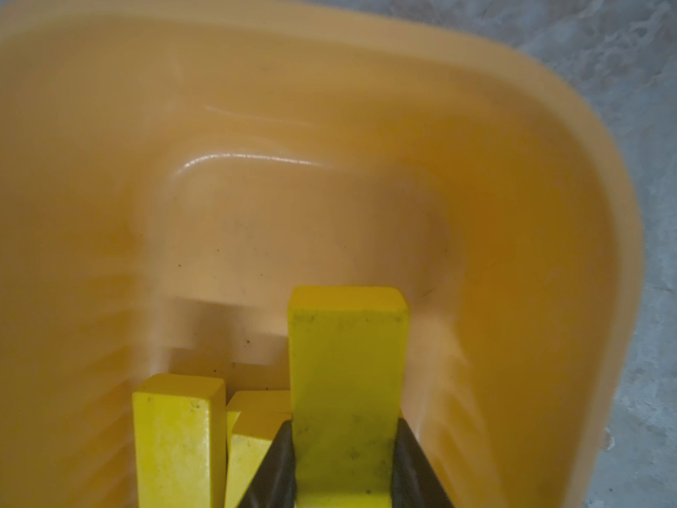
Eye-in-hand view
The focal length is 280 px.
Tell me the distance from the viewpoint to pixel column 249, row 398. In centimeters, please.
12.6
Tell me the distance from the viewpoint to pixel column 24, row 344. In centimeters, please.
8.7
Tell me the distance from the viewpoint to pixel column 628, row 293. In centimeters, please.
6.0
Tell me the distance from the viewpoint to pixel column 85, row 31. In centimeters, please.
6.1
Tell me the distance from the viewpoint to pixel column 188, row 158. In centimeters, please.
11.8
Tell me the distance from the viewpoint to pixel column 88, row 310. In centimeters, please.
10.5
